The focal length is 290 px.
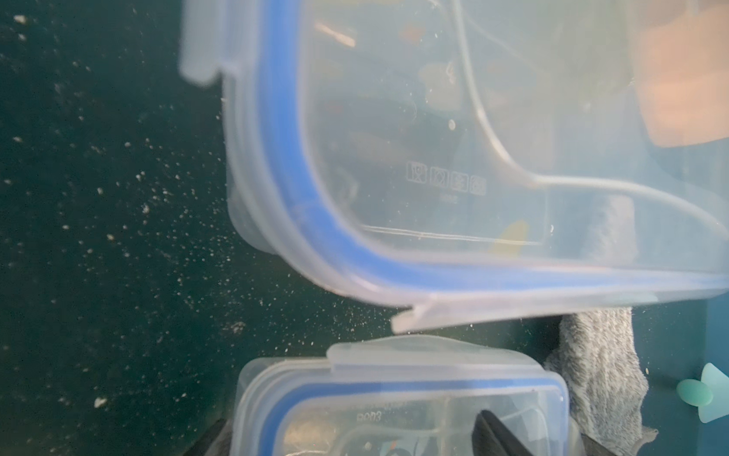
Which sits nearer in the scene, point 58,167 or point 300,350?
point 58,167

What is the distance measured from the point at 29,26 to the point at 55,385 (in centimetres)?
9.2

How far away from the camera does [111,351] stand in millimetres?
81

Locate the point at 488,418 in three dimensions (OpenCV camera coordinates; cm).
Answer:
(3.7, 5.4, 8.5)

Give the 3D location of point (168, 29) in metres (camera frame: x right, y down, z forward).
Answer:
(-0.062, -0.058, 0.094)

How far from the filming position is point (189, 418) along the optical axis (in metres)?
0.090

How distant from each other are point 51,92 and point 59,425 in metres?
0.087

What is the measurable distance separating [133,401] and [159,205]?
0.058 meters

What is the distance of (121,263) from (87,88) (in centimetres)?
4.8

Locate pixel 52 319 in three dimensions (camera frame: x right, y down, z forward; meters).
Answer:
(-0.087, 0.024, 0.075)

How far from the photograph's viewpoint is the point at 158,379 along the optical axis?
0.087 meters

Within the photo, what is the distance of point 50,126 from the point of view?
0.079m

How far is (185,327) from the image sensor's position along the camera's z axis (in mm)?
92

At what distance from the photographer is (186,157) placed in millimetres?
95

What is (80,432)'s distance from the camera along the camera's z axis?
0.250 feet

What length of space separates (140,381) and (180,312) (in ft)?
0.073

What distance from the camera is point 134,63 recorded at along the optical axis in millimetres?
89

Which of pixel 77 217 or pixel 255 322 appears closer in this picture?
pixel 77 217

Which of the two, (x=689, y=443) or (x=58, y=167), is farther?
(x=689, y=443)

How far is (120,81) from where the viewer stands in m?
0.087

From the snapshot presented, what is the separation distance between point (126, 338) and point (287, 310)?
5.0 centimetres
